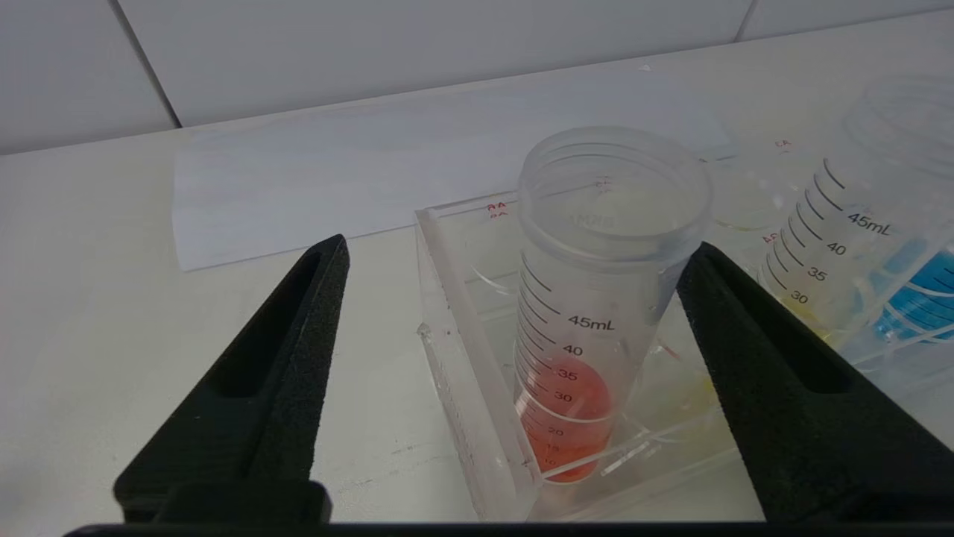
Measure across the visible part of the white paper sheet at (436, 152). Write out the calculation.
Real size ≈ 31.7 cm
Opposite edges: (173, 206), (696, 100)
Apparent size = sqrt((696 - 173)^2 + (206 - 100)^2) = 534 px
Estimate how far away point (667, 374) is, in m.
0.189
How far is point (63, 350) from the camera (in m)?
0.191
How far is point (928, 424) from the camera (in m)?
0.187
